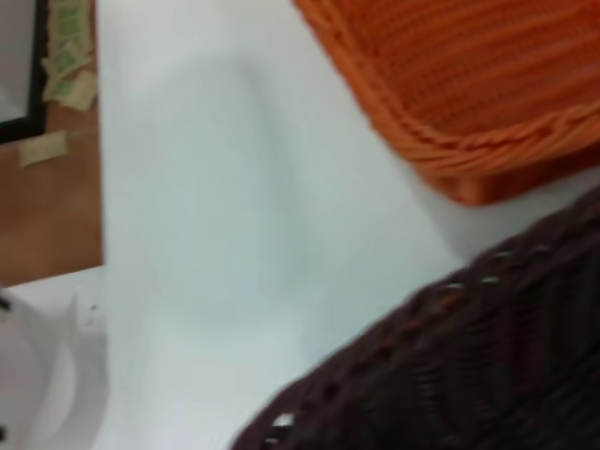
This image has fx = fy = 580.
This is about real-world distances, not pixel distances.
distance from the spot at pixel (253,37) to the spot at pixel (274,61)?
25 mm
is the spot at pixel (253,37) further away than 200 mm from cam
Yes
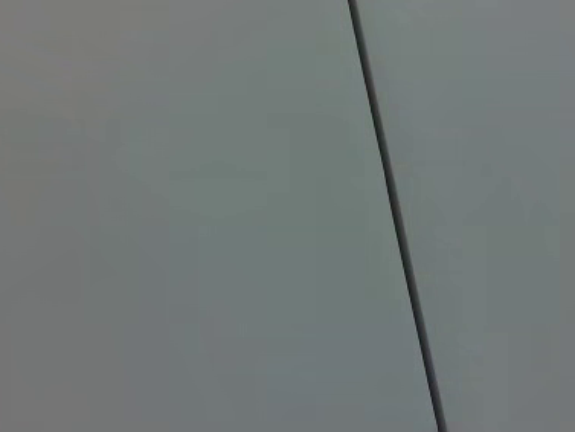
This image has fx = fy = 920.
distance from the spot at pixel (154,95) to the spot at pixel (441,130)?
115 mm
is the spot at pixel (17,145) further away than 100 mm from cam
Yes
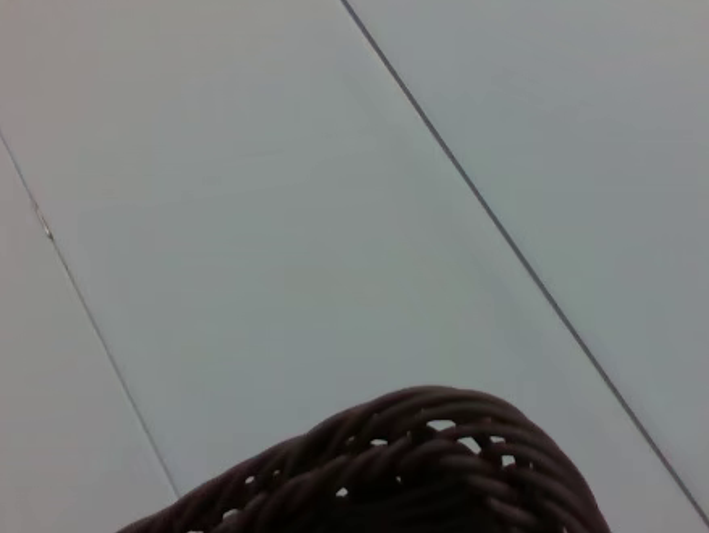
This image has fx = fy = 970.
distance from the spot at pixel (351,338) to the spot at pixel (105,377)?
199 mm
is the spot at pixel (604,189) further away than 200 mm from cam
Yes
